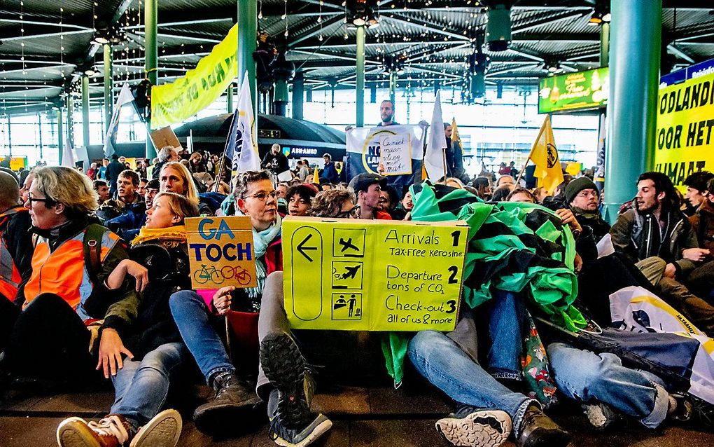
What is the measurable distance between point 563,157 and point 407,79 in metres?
10.9

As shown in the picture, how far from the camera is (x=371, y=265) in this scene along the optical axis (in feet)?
8.13

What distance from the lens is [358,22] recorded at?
1700 centimetres

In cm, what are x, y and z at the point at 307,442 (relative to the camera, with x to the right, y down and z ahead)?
(-20, 87, 218)

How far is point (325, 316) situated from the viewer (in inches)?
99.7

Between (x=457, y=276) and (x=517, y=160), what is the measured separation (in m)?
32.4

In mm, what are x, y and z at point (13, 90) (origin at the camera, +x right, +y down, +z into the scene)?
(-20312, -7889, 32344)

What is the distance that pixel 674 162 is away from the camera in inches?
228

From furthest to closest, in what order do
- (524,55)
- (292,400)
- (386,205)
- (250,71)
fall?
1. (524,55)
2. (250,71)
3. (386,205)
4. (292,400)

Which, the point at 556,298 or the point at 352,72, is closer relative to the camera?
the point at 556,298

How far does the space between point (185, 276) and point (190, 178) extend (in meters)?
1.18

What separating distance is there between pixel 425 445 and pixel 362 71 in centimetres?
1823

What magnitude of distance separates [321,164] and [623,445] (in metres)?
22.1

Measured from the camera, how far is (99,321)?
281 centimetres

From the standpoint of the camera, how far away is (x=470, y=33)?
67.2ft

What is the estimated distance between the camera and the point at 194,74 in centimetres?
726

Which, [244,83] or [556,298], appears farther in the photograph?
[244,83]

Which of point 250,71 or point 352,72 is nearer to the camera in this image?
point 250,71

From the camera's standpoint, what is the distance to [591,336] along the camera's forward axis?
2.72 m

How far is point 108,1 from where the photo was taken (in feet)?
54.3

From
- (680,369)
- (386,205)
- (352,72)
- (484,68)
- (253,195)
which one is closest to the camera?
(680,369)

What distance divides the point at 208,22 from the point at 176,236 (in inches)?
699

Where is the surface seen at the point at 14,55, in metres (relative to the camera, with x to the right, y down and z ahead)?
(-14.74, -7.21, 23.52)
